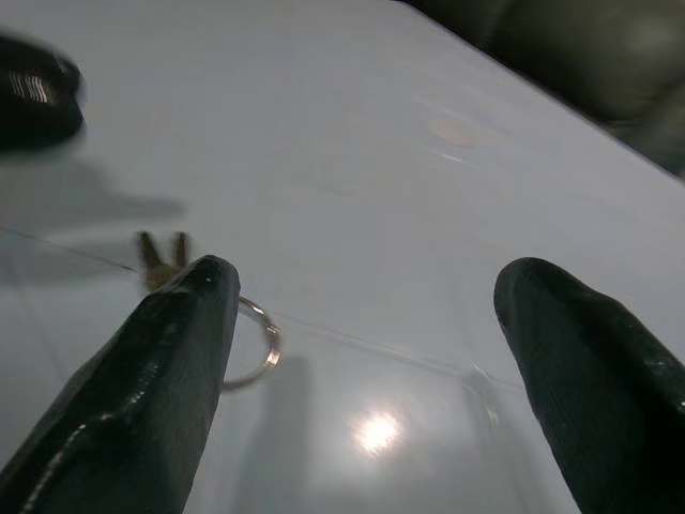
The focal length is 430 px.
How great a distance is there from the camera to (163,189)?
17.7cm

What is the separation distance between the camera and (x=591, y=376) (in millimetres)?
69

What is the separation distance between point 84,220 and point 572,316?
154 millimetres

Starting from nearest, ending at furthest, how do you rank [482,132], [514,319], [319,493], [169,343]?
[169,343]
[514,319]
[319,493]
[482,132]

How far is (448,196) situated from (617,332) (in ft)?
0.65

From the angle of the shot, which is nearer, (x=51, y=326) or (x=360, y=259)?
(x=51, y=326)

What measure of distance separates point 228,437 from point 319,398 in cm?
3.2

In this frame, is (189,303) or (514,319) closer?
(189,303)

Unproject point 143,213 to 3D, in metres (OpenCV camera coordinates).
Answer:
(-0.074, -0.014, 0.165)

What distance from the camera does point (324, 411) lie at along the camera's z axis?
0.456 ft

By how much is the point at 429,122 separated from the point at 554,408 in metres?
0.28

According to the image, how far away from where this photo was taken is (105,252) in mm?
149

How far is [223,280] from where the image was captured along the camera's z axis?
0.304ft

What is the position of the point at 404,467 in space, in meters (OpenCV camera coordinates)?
(0.020, 0.068, 0.136)

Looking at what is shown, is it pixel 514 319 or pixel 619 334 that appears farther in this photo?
pixel 514 319

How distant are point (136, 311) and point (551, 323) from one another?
0.07m

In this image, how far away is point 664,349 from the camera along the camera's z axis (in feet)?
0.21

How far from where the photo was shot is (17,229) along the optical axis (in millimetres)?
143

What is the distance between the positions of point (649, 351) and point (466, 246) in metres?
0.16

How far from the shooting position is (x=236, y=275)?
104mm

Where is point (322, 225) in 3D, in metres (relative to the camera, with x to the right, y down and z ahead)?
(-0.008, -0.011, 0.197)

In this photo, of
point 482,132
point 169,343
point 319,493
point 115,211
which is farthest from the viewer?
point 482,132

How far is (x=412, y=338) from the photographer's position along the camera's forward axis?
0.17m
